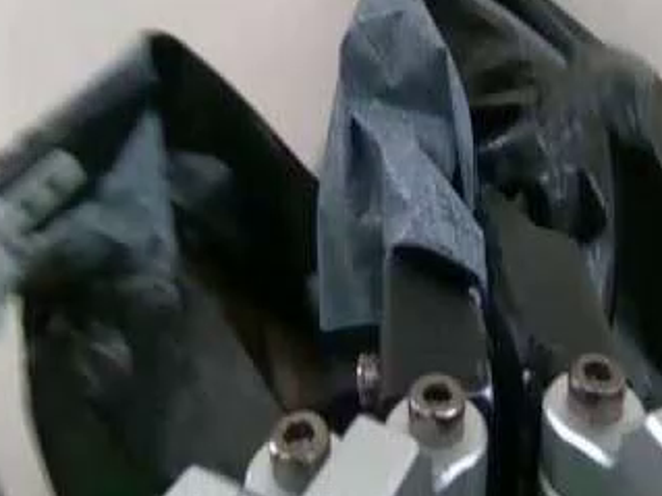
Operator: Does the surface at <414, 248> or the surface at <584, 7> sit farther from the camera?
Robot: The surface at <584, 7>
Operator: Can you tell how far the surface at <438, 268> is from the camera?
Robot: 0.106 meters
Operator: What's the camera's distance to the surface at <432, 237>?
Robot: 0.107 meters
Operator: Work out how far the surface at <584, 7> is from the surface at <438, 268>.
Robot: 0.337 meters
Operator: How far is it from the surface at <432, 237> over to the surface at <414, 248>?
Robot: 0.003 meters
